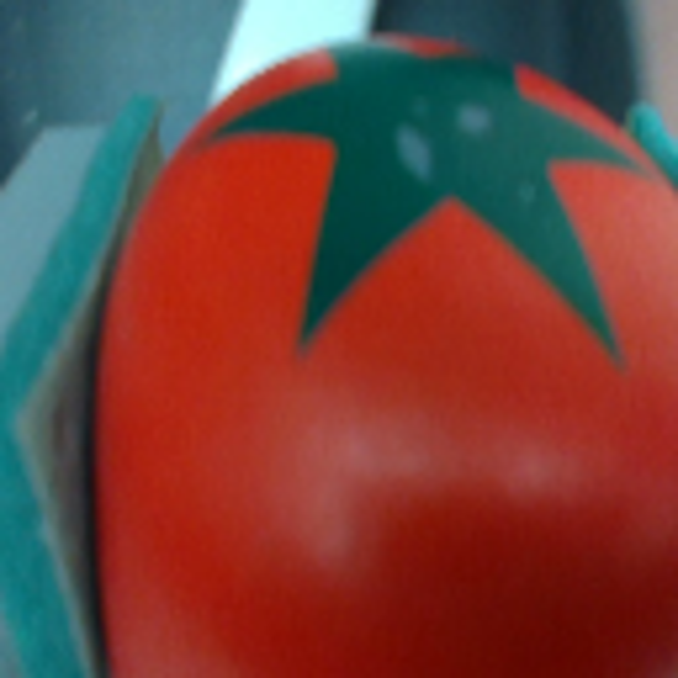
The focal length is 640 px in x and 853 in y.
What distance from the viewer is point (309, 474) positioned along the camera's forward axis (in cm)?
4.2

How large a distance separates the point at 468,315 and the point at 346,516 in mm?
13

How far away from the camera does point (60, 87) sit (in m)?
0.14

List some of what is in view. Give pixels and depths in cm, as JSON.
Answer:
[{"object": "sausage", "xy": [373, 399], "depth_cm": 4.2}]

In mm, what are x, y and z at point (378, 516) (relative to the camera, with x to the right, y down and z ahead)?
(3, 8, 41)

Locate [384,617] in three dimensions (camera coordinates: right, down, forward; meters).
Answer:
(0.003, 0.013, 0.042)

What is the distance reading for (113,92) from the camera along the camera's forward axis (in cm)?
14.7

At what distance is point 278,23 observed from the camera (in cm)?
9.7

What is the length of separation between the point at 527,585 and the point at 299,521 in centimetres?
1.5

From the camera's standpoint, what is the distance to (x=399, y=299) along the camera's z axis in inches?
1.75

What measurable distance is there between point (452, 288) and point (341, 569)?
0.052ft

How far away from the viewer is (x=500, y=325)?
0.143 ft

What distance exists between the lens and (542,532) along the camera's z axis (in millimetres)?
41

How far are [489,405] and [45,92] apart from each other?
5.37 inches

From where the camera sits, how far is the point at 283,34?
97 mm
